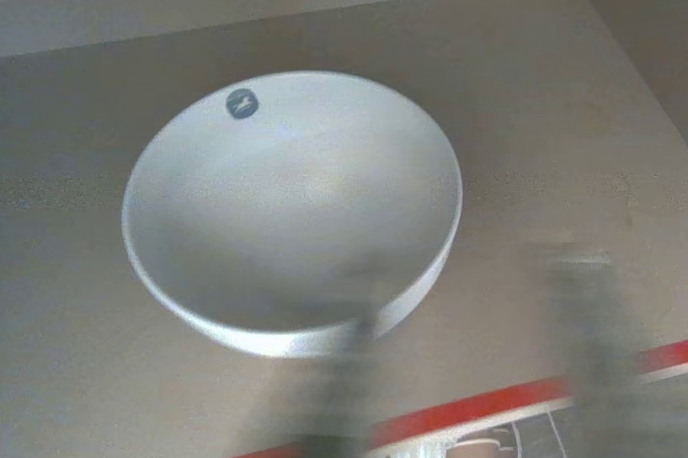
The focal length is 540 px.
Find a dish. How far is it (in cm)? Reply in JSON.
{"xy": [288, 203], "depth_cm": 21.1}
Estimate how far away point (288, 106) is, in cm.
20.8
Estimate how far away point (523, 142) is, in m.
0.287
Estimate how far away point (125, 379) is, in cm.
22.2
